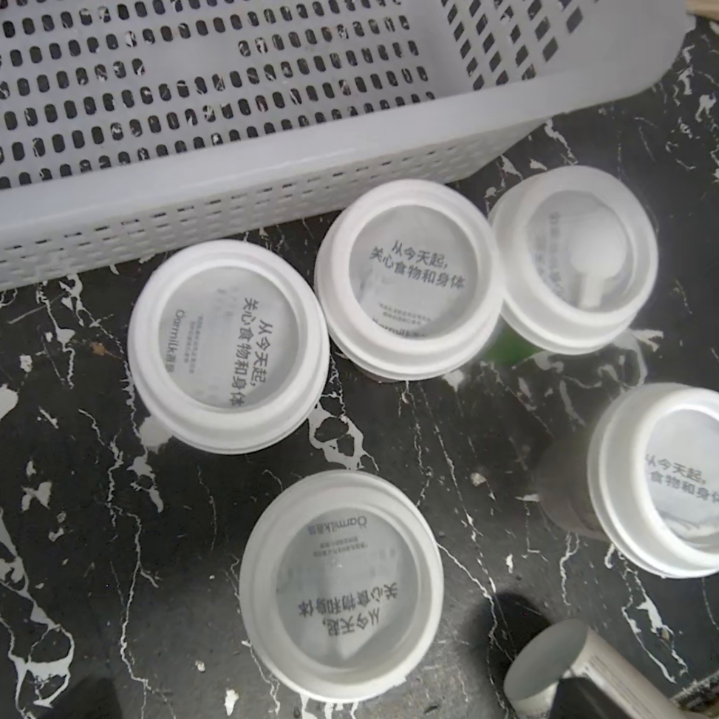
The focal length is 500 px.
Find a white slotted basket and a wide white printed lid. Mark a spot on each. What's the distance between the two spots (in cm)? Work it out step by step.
White slotted basket: pixel (120, 128), depth ≈ 25.2 cm
Wide white printed lid: pixel (229, 346), depth ≈ 17.8 cm
Offset in the image plane ≈ 13.5 cm
Depth offset = 25.2 - 17.8 = 7.4 cm
Distance = sqrt(offset in the image plane^2 + depth offset^2) = sqrt(13.5^2 + 7.4^2) = 15.4 cm
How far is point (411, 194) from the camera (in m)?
0.184
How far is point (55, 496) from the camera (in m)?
0.225
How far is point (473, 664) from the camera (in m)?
0.241
